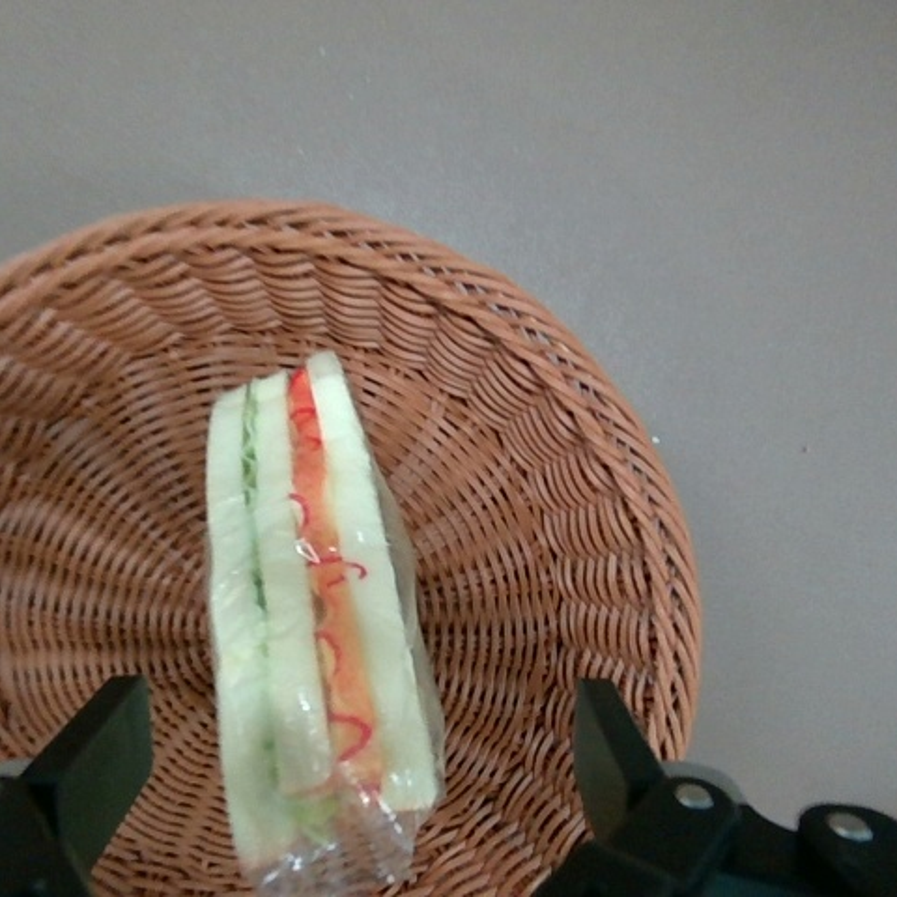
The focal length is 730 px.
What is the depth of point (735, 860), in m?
0.097
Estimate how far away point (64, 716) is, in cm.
27.5
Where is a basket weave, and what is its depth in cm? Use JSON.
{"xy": [27, 505], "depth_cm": 27.0}
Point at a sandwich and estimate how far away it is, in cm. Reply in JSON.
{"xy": [307, 636], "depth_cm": 17.5}
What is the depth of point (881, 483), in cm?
29.6
